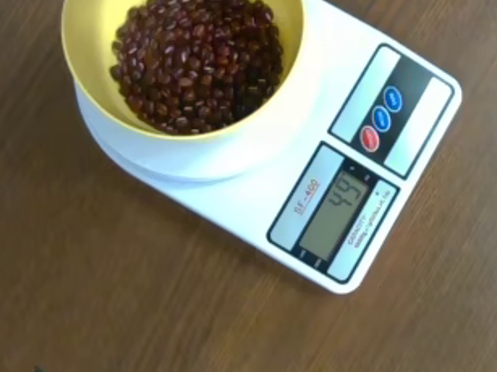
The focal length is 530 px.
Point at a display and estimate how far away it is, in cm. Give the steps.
Location: (348, 190)
Edge pixels: (312, 252), (355, 178)
Span in pixels = sqrt((355 - 312)^2 + (252 - 178)^2) = 86 px
Actual span ≈ 5.1 cm
Depth = focal length * actual span / span in pixels = 530 * 5.1 / 86 = 31.4 cm
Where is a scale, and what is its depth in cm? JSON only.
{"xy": [301, 181], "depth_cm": 31.1}
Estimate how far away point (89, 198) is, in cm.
33.0
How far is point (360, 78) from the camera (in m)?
0.32
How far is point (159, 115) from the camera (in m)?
0.29
